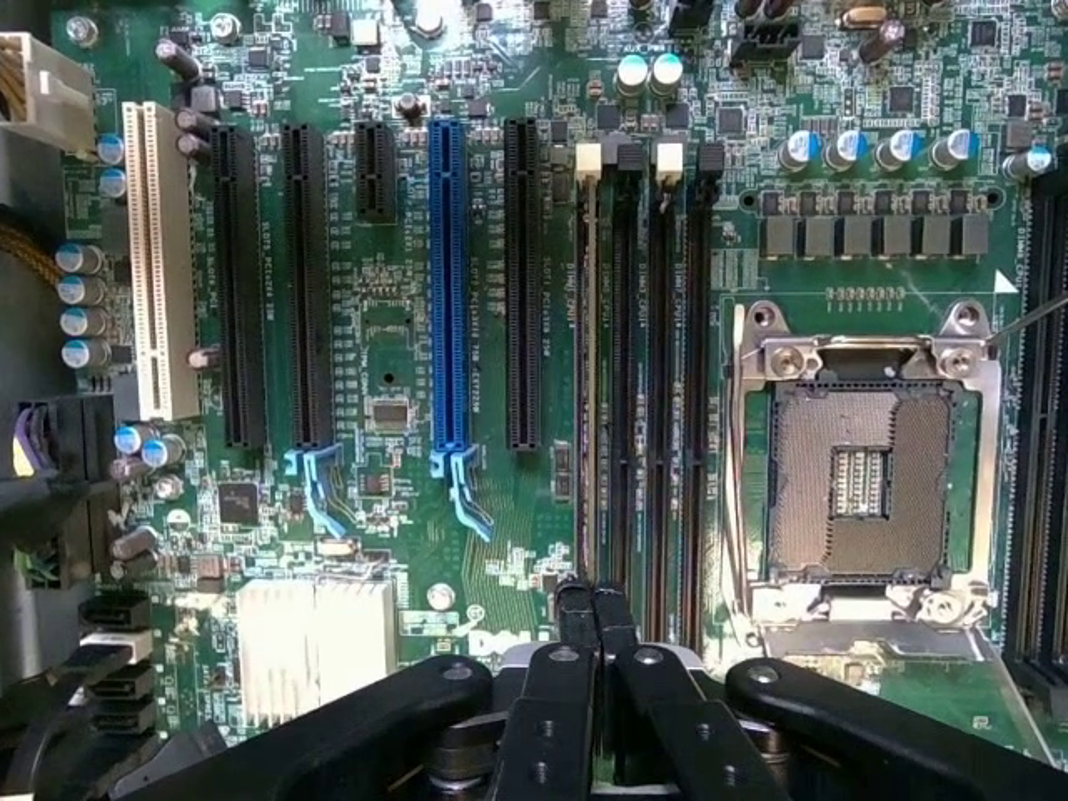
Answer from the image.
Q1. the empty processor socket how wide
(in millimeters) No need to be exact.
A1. Around 49 mm

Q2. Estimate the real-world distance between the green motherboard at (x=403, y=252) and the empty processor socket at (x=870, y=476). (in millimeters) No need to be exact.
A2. Around 148 mm

